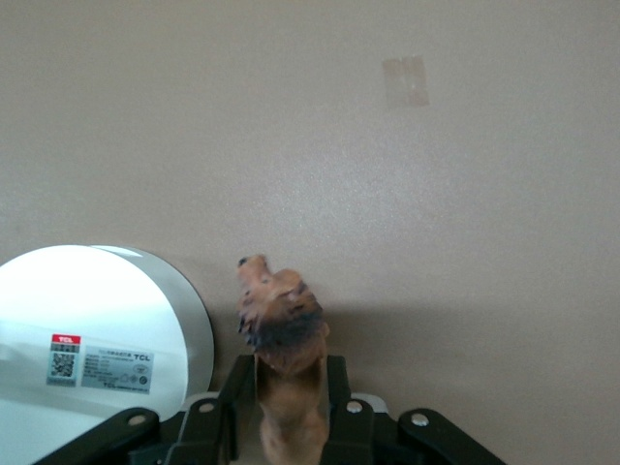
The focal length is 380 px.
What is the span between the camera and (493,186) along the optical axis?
0.20m

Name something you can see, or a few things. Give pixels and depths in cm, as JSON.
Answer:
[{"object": "reddish-brown lion statue", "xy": [281, 330], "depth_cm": 13.8}]

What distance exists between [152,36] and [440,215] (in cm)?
19.2

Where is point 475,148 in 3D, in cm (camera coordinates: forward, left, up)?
(20.3, -8.8, 4.8)

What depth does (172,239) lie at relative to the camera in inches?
8.20

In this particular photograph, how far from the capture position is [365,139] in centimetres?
20.6

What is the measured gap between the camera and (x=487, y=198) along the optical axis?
201mm

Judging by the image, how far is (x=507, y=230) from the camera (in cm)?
20.0

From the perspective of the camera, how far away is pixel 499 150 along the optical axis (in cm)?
20.2

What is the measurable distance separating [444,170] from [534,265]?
69mm

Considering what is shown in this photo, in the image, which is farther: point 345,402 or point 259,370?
point 259,370

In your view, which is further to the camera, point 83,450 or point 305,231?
point 305,231

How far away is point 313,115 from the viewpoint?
0.21 meters

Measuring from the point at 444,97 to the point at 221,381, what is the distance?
197 millimetres

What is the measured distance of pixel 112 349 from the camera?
7.01 inches

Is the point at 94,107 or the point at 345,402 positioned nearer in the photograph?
the point at 345,402

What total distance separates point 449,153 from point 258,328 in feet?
0.46

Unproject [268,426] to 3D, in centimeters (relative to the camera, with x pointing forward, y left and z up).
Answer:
(16.1, 1.9, -8.2)
